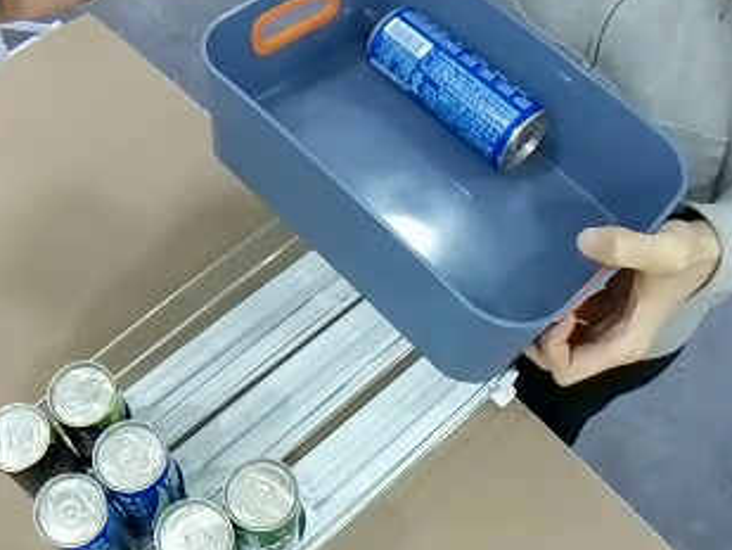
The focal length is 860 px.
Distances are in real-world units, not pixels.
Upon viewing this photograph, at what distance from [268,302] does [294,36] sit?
26.9cm

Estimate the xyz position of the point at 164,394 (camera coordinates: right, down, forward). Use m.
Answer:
(-0.174, 0.102, 0.716)

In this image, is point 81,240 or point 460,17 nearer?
point 460,17

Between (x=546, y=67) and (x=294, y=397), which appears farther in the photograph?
(x=294, y=397)

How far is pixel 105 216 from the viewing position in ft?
2.67

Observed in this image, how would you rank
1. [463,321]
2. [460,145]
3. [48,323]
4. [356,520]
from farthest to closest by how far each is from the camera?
[48,323] → [356,520] → [460,145] → [463,321]

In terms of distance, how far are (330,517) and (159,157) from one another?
0.41 m

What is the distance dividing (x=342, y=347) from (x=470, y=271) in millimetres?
227

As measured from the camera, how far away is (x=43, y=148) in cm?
85.4

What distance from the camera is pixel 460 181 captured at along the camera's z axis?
58.8cm

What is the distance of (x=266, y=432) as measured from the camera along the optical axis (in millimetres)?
705

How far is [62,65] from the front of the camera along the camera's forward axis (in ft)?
3.01

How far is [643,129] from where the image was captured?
52.8 centimetres

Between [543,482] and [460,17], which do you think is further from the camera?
[543,482]

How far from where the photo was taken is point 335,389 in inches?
28.70

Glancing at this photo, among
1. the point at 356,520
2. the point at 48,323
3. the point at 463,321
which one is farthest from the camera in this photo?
the point at 48,323

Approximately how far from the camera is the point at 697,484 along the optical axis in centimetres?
165.4

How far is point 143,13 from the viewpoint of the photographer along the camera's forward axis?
2.17 meters

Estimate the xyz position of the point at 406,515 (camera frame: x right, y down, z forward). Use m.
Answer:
(0.034, 0.198, 0.684)

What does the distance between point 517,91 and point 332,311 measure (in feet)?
0.94

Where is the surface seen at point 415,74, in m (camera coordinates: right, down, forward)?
(0.035, -0.141, 0.586)

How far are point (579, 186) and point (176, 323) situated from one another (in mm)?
379

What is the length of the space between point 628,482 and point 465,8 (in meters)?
1.31
